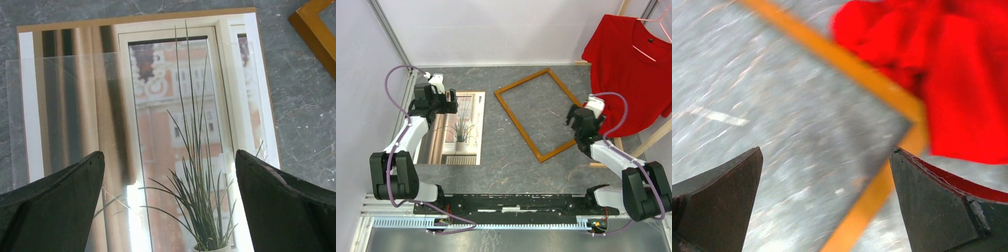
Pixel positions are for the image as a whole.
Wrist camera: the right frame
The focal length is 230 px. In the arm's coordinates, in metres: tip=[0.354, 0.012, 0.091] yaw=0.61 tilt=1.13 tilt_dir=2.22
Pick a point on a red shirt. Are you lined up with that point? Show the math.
Red shirt: at (984, 78)
Going straight down, the gripper lands at: (833, 162)
Error right in the picture: about 0.129 m
Error up in the picture: about 0.064 m
Picture right, in the arm's axes = (cos(yaw), sin(yaw)) = (cos(0.61), sin(0.61)) = (0.820, 0.573)
Picture up, in the arm's axes = (-sin(yaw), cos(yaw)) = (-0.573, 0.820)
Move = error right * picture right + error up * picture up = 0.129 * (0.820, 0.573) + 0.064 * (-0.573, 0.820) = (0.069, 0.126) m
Target = tip + move = (0.354, 0.012) + (0.069, 0.126) = (0.423, 0.138) m
Length of the move = sqrt(0.069^2 + 0.126^2) = 0.144 m
Lined up (within 0.02 m)? 0.144 >= 0.02, so no
